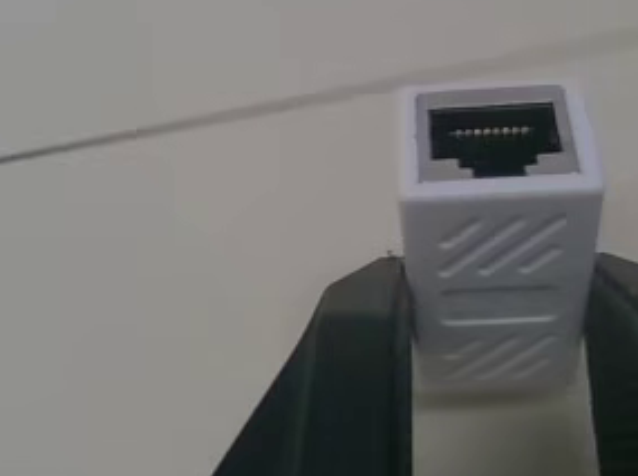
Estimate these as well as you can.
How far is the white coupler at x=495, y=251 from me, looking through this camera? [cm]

8.9

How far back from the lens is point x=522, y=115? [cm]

9.0

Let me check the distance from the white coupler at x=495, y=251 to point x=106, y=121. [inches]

3.6

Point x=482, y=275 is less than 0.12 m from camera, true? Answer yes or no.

Yes

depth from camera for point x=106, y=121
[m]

0.158

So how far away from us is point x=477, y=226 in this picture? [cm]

8.7

